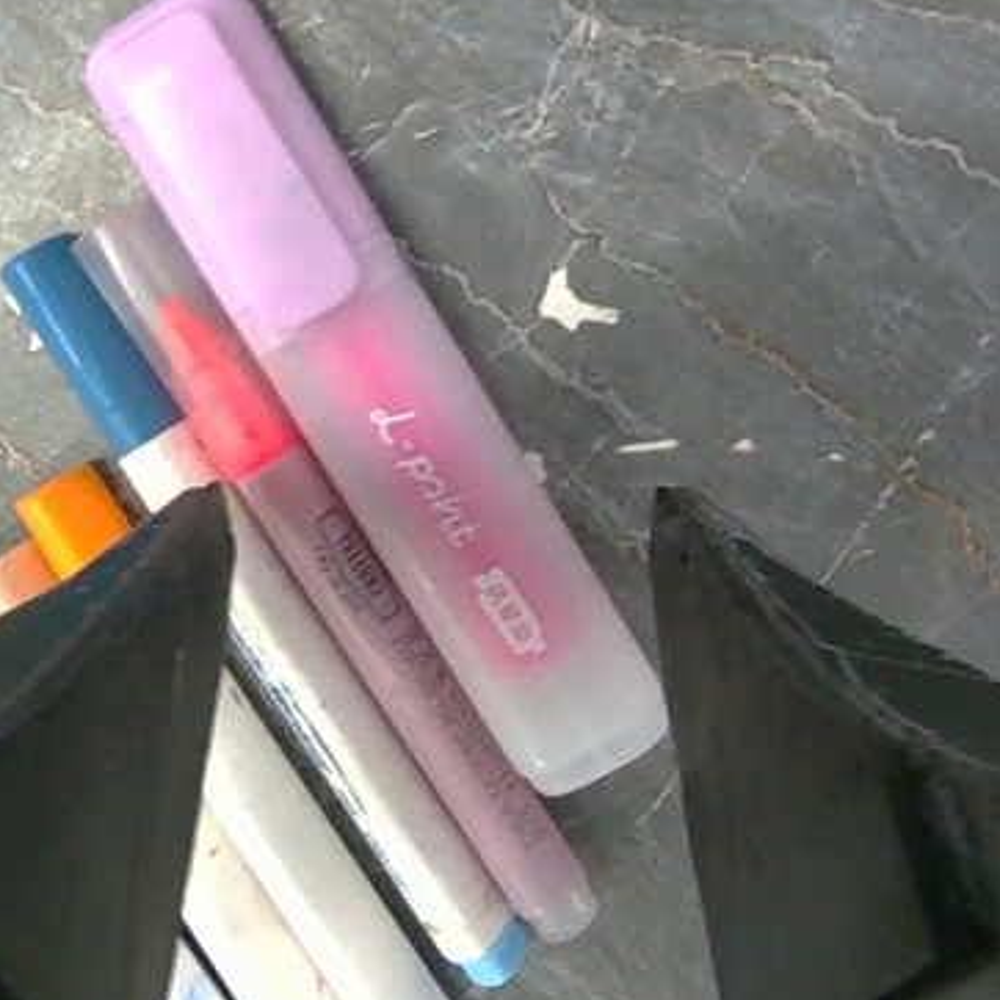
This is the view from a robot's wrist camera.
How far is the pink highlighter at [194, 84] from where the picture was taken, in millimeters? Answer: Depth: 150 millimeters.
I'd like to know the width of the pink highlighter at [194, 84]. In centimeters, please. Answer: Just about 2.3 centimeters.
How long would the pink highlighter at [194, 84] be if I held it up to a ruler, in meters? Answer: around 0.118 meters
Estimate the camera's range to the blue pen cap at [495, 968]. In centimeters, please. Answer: About 17.4 centimeters.
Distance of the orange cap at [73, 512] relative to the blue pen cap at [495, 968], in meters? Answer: Approximately 0.090 meters.
